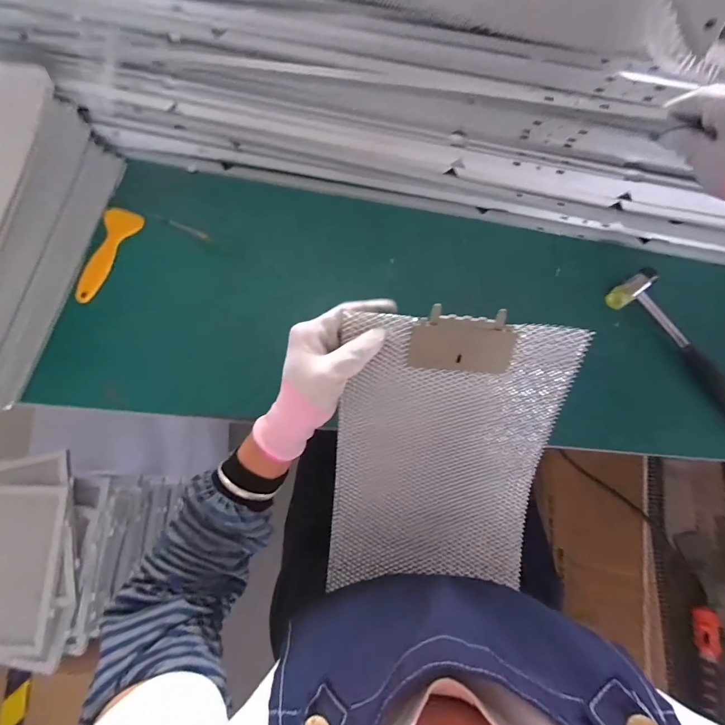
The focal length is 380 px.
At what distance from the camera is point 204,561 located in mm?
326

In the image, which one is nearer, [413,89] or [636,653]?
[413,89]

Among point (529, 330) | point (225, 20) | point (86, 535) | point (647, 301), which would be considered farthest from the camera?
point (86, 535)

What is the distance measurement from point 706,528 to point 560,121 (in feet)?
2.570

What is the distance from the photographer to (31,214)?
0.444 metres

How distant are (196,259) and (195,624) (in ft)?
1.465

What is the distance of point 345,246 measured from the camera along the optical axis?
0.627m

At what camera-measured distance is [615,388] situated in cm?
62.5

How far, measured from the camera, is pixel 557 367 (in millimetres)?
320

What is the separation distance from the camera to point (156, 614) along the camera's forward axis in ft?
0.952

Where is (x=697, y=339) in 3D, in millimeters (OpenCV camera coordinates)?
(456, -31, 518)

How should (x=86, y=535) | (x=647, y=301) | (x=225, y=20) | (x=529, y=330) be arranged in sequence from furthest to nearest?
(x=86, y=535), (x=647, y=301), (x=225, y=20), (x=529, y=330)

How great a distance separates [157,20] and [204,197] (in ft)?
0.611

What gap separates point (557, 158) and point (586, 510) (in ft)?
2.048

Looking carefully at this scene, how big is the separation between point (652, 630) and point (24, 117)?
1087 millimetres

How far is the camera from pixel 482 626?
0.842 ft

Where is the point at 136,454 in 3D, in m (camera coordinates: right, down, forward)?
(-0.620, 0.254, 1.045)

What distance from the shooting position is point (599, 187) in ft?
1.506

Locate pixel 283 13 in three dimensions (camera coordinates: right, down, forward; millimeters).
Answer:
(-82, -363, 395)

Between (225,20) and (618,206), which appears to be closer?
(225,20)

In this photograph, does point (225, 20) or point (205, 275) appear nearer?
point (225, 20)

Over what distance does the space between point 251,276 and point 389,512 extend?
407 millimetres

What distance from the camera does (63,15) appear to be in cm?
42.2
